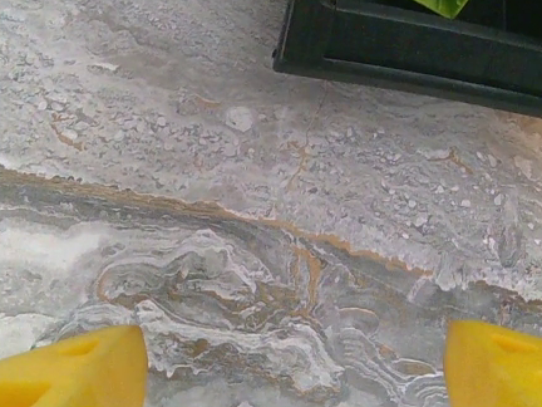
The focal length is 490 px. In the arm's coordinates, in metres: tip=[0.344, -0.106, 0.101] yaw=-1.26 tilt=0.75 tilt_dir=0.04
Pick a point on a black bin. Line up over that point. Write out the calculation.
Black bin: at (430, 52)
Going straight down, the gripper lands at: (233, 328)
Gap right in the picture ≈ 0.061 m
Gap up in the picture ≈ 0.093 m
Picture right, in the arm's axes = (cos(yaw), sin(yaw)) = (cos(-1.26), sin(-1.26)) = (0.306, -0.952)
Picture up, in the arm's axes = (-sin(yaw), cos(yaw)) = (0.952, 0.306)
Move = gap right × picture right + gap up × picture up = 0.061 × (0.306, -0.952) + 0.093 × (0.952, 0.306) = (0.107, -0.030) m
New position = tip + move = (0.344, -0.106) + (0.107, -0.030) = (0.451, -0.136) m
Distance to move = √(0.107² + (-0.030)²) = 0.111 m
Already lined up (within 0.02 m)? 0.111 ≥ 0.02, so no
